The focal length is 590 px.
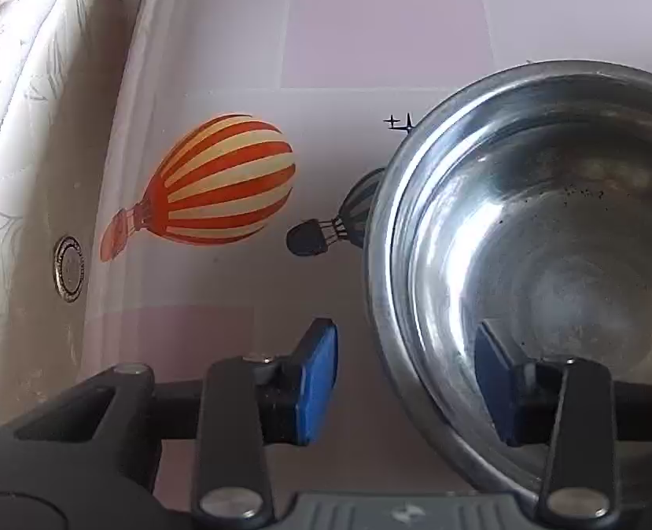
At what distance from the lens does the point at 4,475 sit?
0.218 feet

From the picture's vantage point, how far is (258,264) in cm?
22.1

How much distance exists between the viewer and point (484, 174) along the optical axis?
178 millimetres

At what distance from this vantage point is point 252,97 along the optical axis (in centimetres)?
25.7

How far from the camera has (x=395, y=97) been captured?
0.824 feet

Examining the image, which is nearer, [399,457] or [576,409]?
[576,409]

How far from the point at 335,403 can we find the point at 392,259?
6.7 cm

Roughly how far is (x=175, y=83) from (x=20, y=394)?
193 millimetres

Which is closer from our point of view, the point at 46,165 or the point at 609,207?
the point at 609,207

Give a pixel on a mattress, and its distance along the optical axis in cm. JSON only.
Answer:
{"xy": [8, 13], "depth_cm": 26.2}

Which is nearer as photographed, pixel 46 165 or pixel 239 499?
pixel 239 499

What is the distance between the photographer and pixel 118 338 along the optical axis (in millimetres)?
222

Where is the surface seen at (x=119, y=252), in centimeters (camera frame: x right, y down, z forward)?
(-8.8, -0.4, 23.9)

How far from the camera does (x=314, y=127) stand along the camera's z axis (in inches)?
9.73

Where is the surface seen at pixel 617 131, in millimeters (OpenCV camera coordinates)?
(100, -45, 180)

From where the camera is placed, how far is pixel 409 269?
157 millimetres

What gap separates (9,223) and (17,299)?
0.043 meters

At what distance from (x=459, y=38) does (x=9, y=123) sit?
255mm
